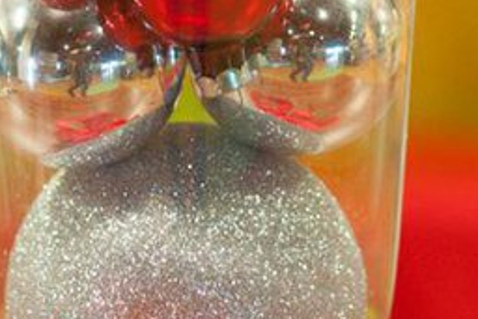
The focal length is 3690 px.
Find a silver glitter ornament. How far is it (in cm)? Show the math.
Pixel: (198, 263)
Edge pixels: (19, 232), (363, 293)
Apparent size = √((363 - 19)² + (293 - 232)²) = 349 px
Actual size ≈ 7.9 cm
Depth = focal length · actual size / apparent size = 3690 · 7.9 / 349 = 83.5 cm
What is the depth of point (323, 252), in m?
0.841
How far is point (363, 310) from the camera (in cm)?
85.6
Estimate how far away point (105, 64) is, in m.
0.822
